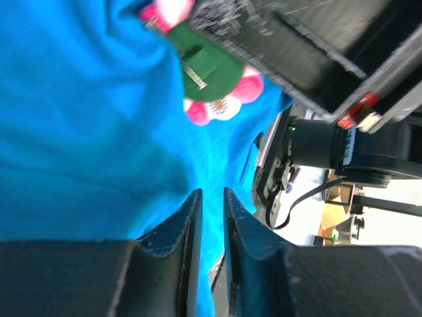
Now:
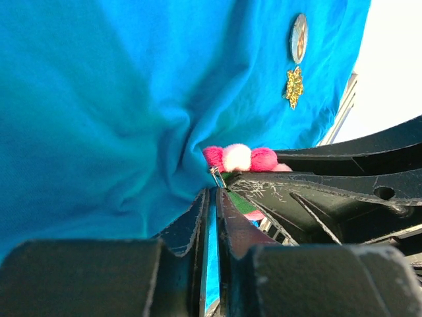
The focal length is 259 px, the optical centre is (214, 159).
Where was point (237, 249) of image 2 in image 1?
on the gripper
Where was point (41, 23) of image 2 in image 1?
out of view
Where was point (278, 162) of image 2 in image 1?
moved
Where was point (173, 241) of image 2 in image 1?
on the gripper
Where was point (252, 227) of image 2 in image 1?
on the gripper
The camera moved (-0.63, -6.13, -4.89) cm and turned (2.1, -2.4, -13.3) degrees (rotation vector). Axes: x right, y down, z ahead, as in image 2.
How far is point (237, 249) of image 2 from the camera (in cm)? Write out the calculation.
Same point in image 1: it moves with the camera, so can't triangulate
Depth ~ 6.5 cm
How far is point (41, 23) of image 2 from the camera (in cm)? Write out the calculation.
Same point in image 1: out of view, so can't triangulate
Depth ~ 8.5 cm
